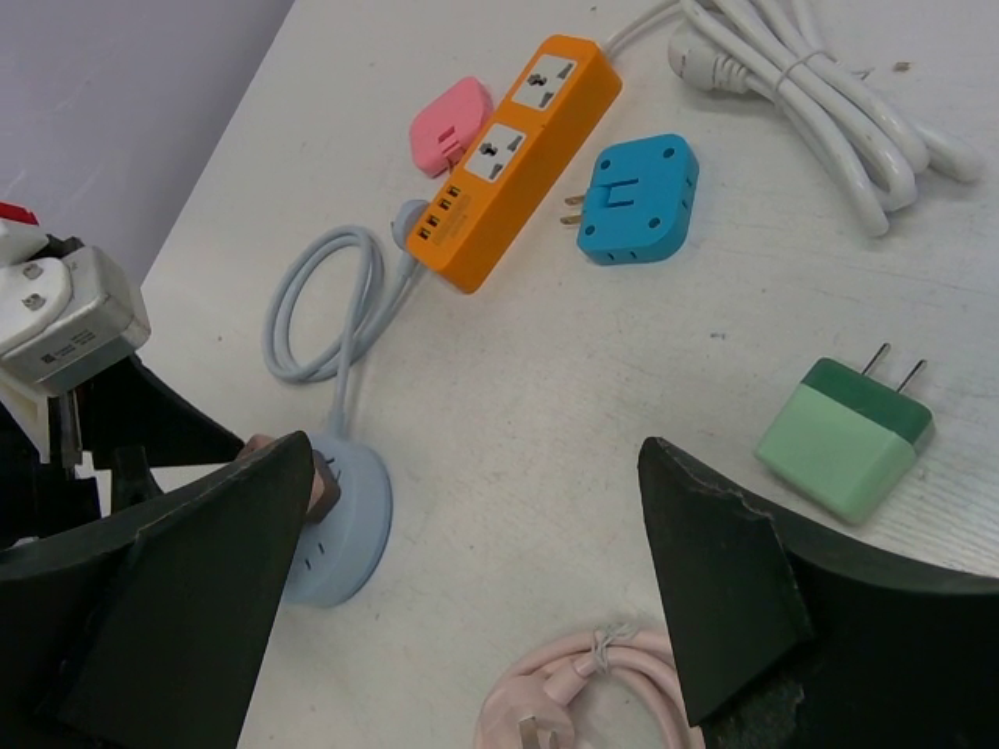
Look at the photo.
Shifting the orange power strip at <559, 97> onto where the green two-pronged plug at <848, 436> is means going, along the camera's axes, 8.4 centimetres to the right, 17.9 centimetres down and 13.8 centimetres back.
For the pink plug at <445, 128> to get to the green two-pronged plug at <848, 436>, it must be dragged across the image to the right.
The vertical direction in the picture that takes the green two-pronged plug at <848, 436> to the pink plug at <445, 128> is up.
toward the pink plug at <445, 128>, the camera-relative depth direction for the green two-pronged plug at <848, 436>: farther
